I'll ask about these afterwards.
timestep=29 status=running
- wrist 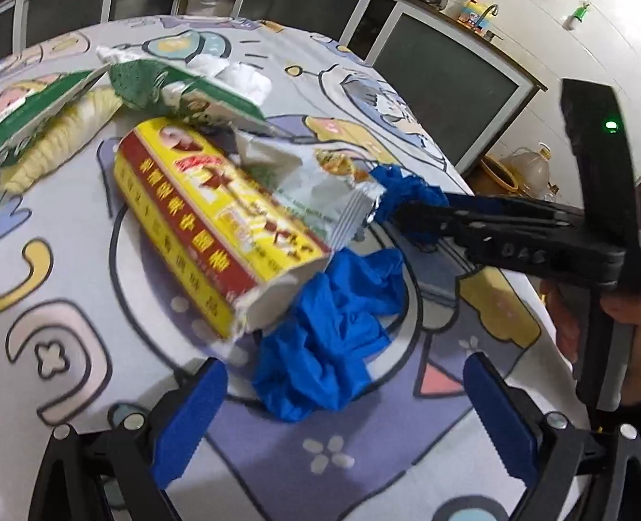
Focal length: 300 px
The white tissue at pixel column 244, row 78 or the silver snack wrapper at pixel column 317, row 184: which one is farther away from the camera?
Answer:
the white tissue
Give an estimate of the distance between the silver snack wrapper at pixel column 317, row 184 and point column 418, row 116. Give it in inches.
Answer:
46.8 inches
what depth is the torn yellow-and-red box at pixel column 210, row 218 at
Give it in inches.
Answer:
4.1 inches
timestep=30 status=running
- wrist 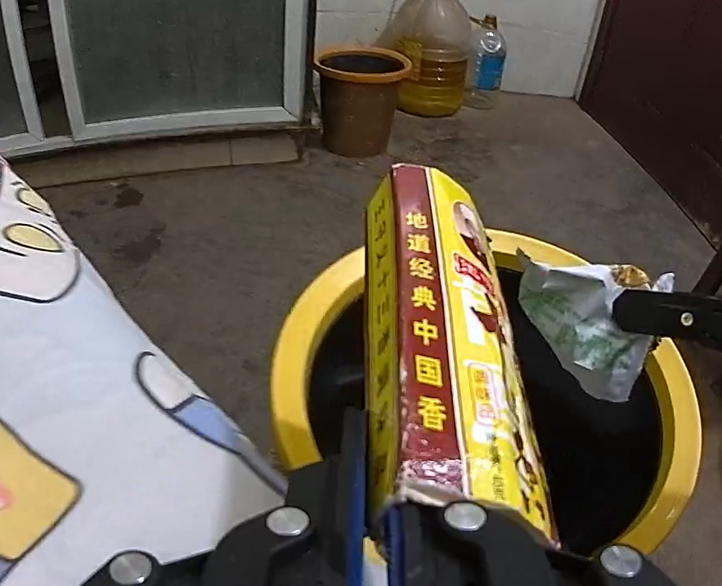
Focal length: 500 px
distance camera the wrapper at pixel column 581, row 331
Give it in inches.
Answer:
8.0 inches
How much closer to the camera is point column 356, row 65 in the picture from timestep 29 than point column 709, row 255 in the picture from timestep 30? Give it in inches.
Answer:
31.5 inches
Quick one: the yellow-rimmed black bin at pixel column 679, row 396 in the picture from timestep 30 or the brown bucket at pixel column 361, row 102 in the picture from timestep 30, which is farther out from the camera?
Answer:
the brown bucket
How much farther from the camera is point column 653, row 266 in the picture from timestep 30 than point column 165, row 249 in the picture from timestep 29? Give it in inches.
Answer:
40.9 inches
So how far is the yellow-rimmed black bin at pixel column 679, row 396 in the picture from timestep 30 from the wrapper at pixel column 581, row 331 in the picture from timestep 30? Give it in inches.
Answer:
5.5 inches
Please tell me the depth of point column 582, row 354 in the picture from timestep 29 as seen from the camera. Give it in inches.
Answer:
5.0 inches
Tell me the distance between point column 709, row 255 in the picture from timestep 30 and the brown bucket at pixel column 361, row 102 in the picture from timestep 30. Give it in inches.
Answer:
43.0 inches
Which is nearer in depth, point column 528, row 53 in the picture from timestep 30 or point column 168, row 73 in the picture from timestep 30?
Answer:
point column 168, row 73 in the picture from timestep 30
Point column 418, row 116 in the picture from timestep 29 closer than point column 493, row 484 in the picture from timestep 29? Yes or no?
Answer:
no
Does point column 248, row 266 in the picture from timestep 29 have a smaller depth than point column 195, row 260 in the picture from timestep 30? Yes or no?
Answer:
yes
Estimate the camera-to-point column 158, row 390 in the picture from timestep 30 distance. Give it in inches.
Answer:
8.6 inches
